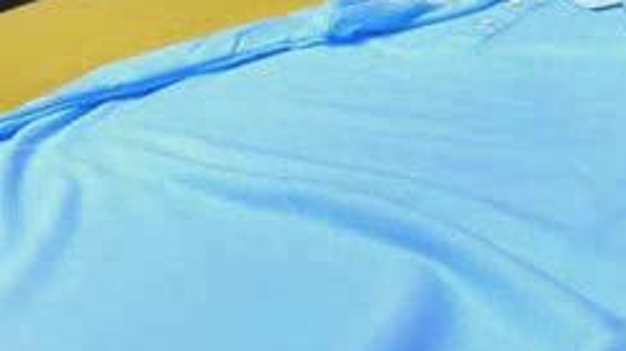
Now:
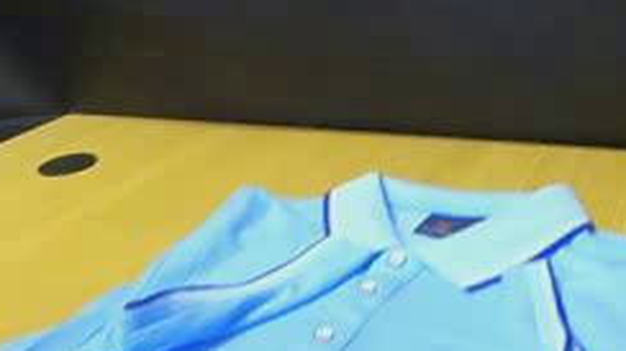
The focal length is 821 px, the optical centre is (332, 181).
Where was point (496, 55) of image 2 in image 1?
out of view
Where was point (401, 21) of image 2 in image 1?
out of view
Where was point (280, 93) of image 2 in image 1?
out of view
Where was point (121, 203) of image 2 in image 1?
out of view
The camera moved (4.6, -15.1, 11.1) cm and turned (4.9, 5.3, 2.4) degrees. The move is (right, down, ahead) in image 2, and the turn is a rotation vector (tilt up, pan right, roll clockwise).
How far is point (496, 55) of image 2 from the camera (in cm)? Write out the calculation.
Match in image 1: out of view, so can't triangulate
Depth by eye ≈ 63.8 cm
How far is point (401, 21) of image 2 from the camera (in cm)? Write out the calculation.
Match in image 1: out of view, so can't triangulate
Depth by eye ≈ 66.0 cm
